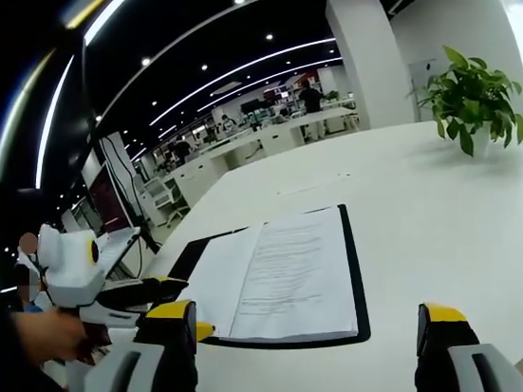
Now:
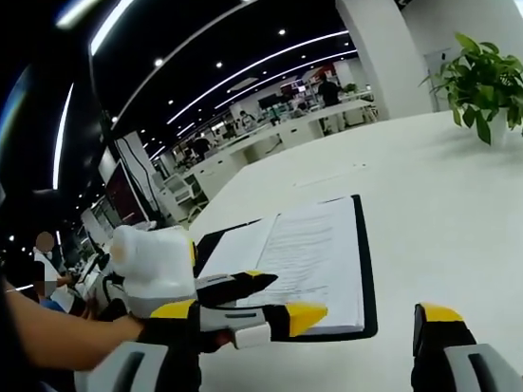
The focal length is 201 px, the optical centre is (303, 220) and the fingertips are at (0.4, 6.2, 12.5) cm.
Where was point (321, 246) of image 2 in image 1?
[310, 255]
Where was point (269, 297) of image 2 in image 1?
[261, 306]
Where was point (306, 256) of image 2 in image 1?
[295, 266]
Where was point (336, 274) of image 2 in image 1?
[327, 283]
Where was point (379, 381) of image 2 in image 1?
[375, 381]
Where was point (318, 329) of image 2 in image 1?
[312, 336]
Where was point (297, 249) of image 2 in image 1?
[286, 258]
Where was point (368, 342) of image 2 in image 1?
[361, 346]
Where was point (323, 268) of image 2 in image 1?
[314, 277]
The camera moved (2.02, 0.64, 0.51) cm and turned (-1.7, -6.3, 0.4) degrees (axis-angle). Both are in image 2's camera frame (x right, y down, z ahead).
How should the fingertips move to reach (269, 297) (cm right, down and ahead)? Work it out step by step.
In image 1: (261, 306)
Lens distortion: too large to triangulate
Estimated depth ≈ 28.6 cm
Right of the camera ≈ -5.2 cm
Down from the camera ≈ 11.7 cm
From the fingertips = (right, down, depth) − fingertips = (-5.2, 11.7, 28.6) − (0.4, 6.2, 12.5) = (-5.6, 5.5, 16.1) cm
Would the fingertips close on that exact spot? no
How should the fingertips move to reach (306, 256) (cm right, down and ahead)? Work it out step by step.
In image 1: (295, 266)
Lens distortion: too large to triangulate
Estimated depth ≈ 33.4 cm
Right of the camera = (x − centre x) × depth ÷ focal length = (306 − 303) × 33.4 ÷ 201 = 0.5 cm
Down from the camera = (y − centre y) × depth ÷ focal length = (256 − 220) × 33.4 ÷ 201 = 6.0 cm
From the fingertips = (right, down, depth) − fingertips = (0.5, 6.0, 33.4) − (0.4, 6.2, 12.5) = (0.1, -0.2, 20.9) cm
Would the fingertips close on that exact spot? no
